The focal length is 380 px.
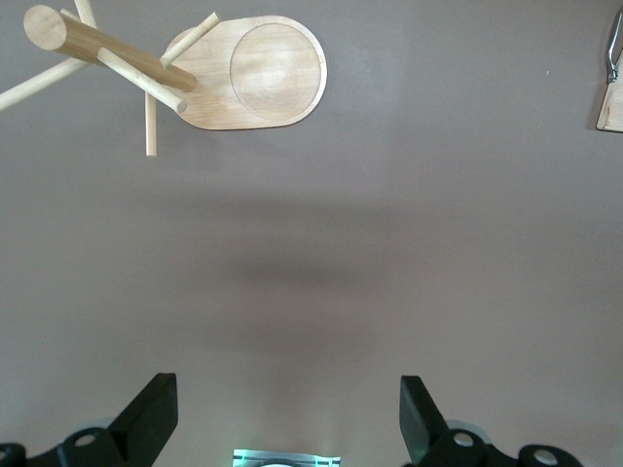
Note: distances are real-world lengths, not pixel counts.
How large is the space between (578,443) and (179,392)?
0.72 m

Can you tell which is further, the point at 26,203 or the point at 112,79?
the point at 26,203

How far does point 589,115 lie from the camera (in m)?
0.52

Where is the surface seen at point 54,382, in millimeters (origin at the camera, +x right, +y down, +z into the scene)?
(-440, 246, 633)

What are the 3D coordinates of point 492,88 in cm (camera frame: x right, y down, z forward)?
(24.1, -20.4, 50.9)

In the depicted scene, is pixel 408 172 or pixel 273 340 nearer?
pixel 408 172

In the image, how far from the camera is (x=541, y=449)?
0.10 metres

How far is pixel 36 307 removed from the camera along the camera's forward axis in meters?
0.59

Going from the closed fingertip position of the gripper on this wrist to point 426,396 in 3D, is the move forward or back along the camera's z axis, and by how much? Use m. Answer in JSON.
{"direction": "back", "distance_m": 0.034}

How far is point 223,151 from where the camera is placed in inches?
20.86

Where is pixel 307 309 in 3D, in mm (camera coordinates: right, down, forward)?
(-12, 115, 602)

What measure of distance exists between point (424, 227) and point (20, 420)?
76.0 centimetres

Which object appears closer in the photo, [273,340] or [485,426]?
[273,340]

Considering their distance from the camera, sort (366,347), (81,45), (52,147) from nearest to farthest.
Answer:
(81,45), (52,147), (366,347)

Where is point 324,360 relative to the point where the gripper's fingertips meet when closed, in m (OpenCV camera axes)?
(0.027, 0.143, 0.464)

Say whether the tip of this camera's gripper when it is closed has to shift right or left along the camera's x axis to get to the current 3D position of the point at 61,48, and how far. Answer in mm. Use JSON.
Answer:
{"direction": "left", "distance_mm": 144}

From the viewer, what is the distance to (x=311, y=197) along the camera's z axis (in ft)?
1.80

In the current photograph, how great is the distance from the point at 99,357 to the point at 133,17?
0.52m

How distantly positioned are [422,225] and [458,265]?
8.9 cm

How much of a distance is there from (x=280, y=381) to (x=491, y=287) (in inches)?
14.89

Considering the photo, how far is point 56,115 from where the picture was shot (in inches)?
20.17

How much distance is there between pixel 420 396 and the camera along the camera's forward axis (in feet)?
0.42

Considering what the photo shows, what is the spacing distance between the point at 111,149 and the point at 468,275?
0.56 m

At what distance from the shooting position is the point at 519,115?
519mm

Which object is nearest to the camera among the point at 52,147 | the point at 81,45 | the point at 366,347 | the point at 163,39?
the point at 81,45

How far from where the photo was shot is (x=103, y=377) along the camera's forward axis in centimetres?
63.2

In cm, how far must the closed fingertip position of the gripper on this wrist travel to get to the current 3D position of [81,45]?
24.6
